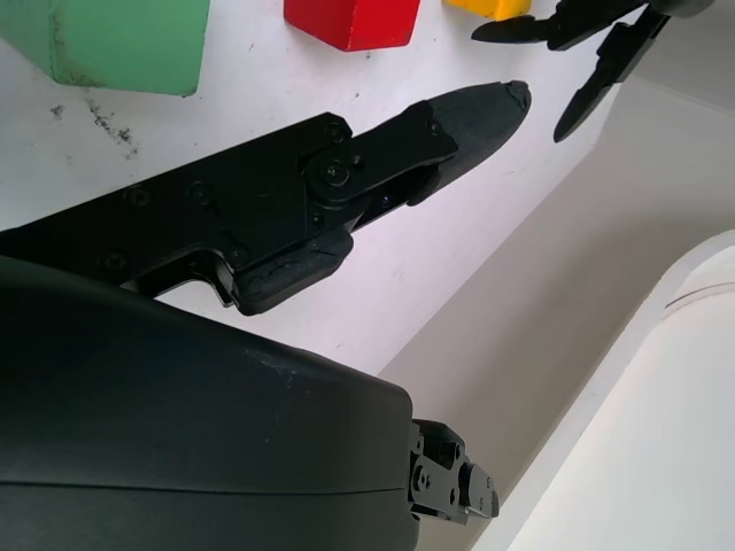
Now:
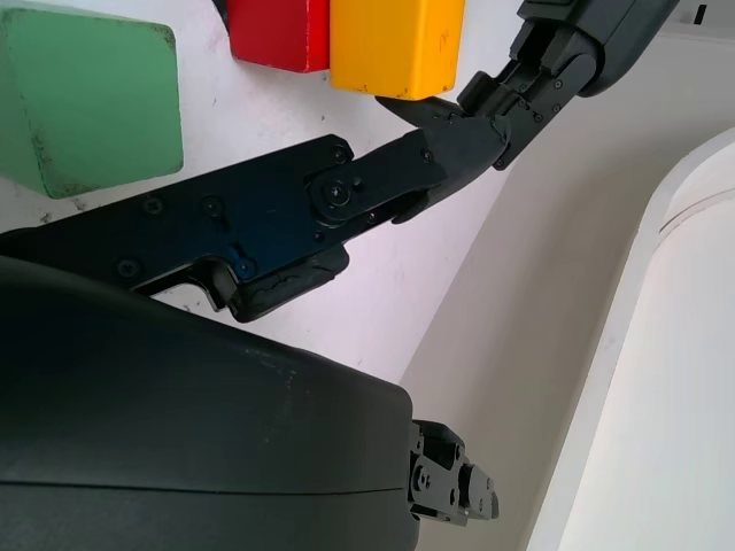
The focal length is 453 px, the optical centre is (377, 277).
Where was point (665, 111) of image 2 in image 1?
[706, 188]
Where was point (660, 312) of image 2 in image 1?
[649, 383]
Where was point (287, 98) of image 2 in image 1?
[325, 66]
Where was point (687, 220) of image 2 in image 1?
[700, 300]
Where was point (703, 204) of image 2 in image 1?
[720, 288]
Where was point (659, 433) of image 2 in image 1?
[616, 500]
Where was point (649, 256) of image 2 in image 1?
[652, 324]
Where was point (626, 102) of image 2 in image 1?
[670, 169]
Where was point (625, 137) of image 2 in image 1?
[660, 202]
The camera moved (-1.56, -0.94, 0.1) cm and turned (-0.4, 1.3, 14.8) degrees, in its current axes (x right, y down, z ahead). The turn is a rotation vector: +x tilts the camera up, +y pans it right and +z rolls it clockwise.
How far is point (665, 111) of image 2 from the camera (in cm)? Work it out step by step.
In image 1: (706, 188)
Lens distortion: small
With the camera's turn undone = (706, 188) rotated by (0.4, -1.3, -14.8) degrees = (658, 107)
Parallax in x = 658 − 665 = -7 px, too small to triangulate
Depth by eye ≈ 106.0 cm
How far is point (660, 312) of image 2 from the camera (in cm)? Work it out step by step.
In image 1: (649, 383)
Lens distortion: small
With the camera's turn undone = (649, 383) rotated by (0.4, -1.3, -14.8) degrees = (652, 308)
Parallax in x = 652 − 660 = -8 px, too small to triangulate
Depth by eye ≈ 90.3 cm
